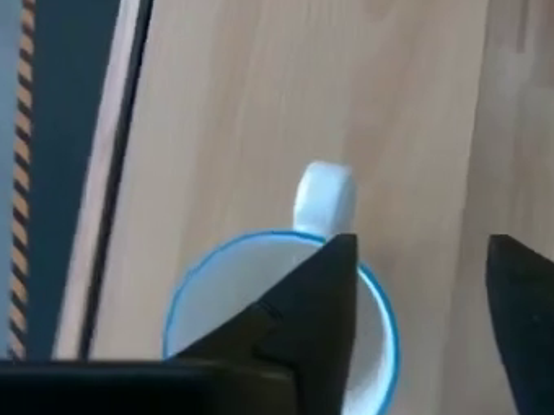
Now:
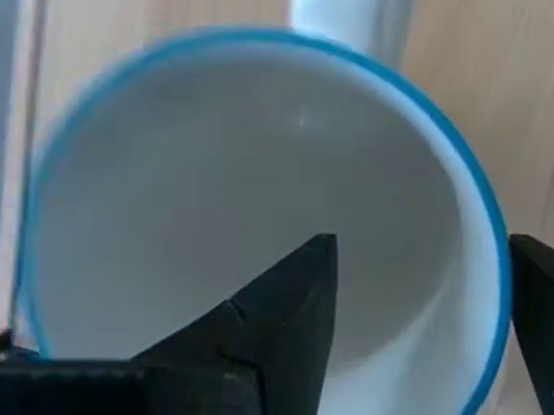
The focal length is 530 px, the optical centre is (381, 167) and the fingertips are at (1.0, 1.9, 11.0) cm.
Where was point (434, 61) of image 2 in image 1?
[372, 216]
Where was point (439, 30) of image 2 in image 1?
[375, 200]
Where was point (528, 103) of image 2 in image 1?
[432, 241]
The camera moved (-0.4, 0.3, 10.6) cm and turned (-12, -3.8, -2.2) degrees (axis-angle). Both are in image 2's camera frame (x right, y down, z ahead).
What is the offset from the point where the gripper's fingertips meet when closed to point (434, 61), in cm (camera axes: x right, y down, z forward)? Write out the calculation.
Match in image 1: (372, 216)
Lens distortion: small
With the camera's turn undone = (372, 216) rotated by (12, 3.8, 2.2) degrees = (408, 105)
Parallax in y = 105 − 61 = 44 px
Pixels from centre = 105 − 167 = -62 px
Depth = (focal length × move down − pixels from centre × move ahead) ÷ parallax = (530 × 0.3 − (-62) × 10.6) ÷ 44 = (159 − (-657.2)) ÷ 44 = 816.2 ÷ 44 = 18.6 cm
Right of the camera = (x − centre x) × depth ÷ focal length = (434 − 381) × 18.6 ÷ 530 = 1.9 cm
Down from the camera = (y − centre y) × depth ÷ focal length = (61 − 167) × 18.6 ÷ 530 = -3.7 cm
From the fingertips = (right, down, depth) − fingertips = (1.9, -3.7, 18.6) − (1.0, 1.9, 11.0) = (0.9, -5.6, 7.6) cm
Would closing now pinch that exact spot? no
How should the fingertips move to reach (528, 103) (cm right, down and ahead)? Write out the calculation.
Match in image 1: (432, 241)
Lens distortion: small
With the camera's turn undone = (432, 241) rotated by (12, 3.8, 2.2) degrees = (467, 132)
Parallax in x = 467 − 528 = -61 px
Pixels from centre = 467 − 381 = 86 px
Depth = (focal length × move right − pixels from centre × move ahead) ÷ parallax = (530 × (-0.4) − 86 × 10.6) ÷ (-61) = (-212 − 911.6) ÷ (-61) = -1123.6 ÷ (-61) = 18.4 cm
Right of the camera = (x − centre x) × depth ÷ focal length = (528 − 381) × 18.4 ÷ 530 = 5.1 cm
Down from the camera = (y − centre y) × depth ÷ focal length = (103 − 167) × 18.4 ÷ 530 = -2.2 cm
From the fingertips = (right, down, depth) − fingertips = (5.1, -2.2, 18.4) − (1.0, 1.9, 11.0) = (4.1, -4.1, 7.4) cm
Would closing now pinch that exact spot? no
